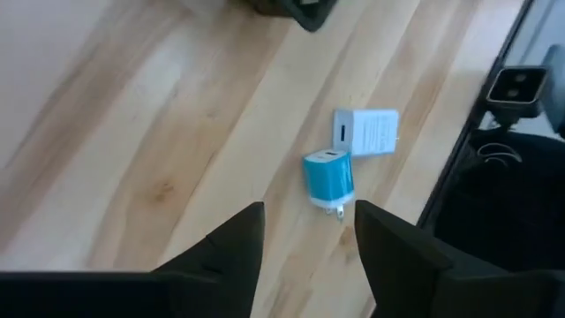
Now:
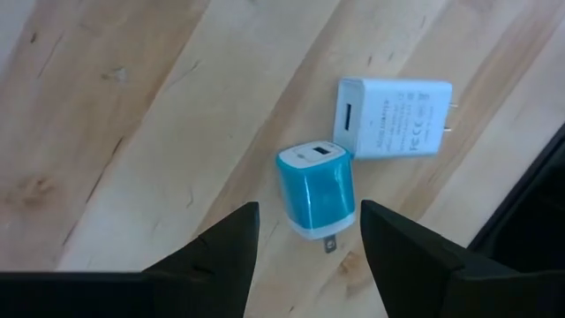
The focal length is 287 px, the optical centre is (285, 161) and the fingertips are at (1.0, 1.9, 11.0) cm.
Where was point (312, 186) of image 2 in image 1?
[331, 173]
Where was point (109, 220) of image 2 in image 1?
[202, 208]
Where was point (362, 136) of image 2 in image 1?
[354, 143]
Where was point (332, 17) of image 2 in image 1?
[329, 75]
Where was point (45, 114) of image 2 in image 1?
[174, 140]
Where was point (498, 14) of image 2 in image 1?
[415, 70]
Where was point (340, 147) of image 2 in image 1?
[342, 151]
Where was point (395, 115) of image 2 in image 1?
[370, 130]
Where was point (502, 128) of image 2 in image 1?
[427, 137]
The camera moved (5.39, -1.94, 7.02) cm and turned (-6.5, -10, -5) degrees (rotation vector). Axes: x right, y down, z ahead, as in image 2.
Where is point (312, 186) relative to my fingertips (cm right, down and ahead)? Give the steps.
Same point in image 1: (331, 173)
Lens distortion: small
Corrected for the turn = (331, 173) rotated by (6.5, 10, 5) degrees = (385, 147)
Disparity in x = 385 - 312 = 73 px
Pixels from centre = 385 - 285 = 100 px
Depth = (focal length · move right - pixels from centre · move ahead) / disparity = (287 · 5.39 - 100 · 7.02) / 73 = (1546.93 - 702) / 73 = 844.93 / 73 = 11.6 cm
Right of the camera = (x - centre x) · depth / focal length = (312 - 285) · 11.6 / 287 = 1.1 cm
Down from the camera = (y - centre y) · depth / focal length = (186 - 161) · 11.6 / 287 = 1.0 cm
Offset = (right, down, depth) - fingertips = (1.1, 1.0, 11.6) - (1.0, 1.9, 11.0) = (0.1, -0.9, 0.6) cm
Would the fingertips close on that exact spot? maybe
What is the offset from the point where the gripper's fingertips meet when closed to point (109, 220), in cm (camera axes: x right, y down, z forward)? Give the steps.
Same point in image 1: (202, 208)
Lens distortion: small
Corrected for the turn = (202, 208) rotated by (6.5, 10, 5) degrees = (253, 169)
Disparity in x = 253 - 109 = 144 px
Pixels from centre = 253 - 285 = -32 px
Depth = (focal length · move right - pixels from centre · move ahead) / disparity = (287 · 5.39 - (-32) · 7.02) / 144 = (1546.93 - (-224.64)) / 144 = 1771.57 / 144 = 12.3 cm
Right of the camera = (x - centre x) · depth / focal length = (109 - 285) · 12.3 / 287 = -7.5 cm
Down from the camera = (y - centre y) · depth / focal length = (220 - 161) · 12.3 / 287 = 2.5 cm
Offset = (right, down, depth) - fingertips = (-7.5, 2.5, 12.3) - (1.0, 1.9, 11.0) = (-8.5, 0.6, 1.3) cm
Would the fingertips close on that exact spot? no
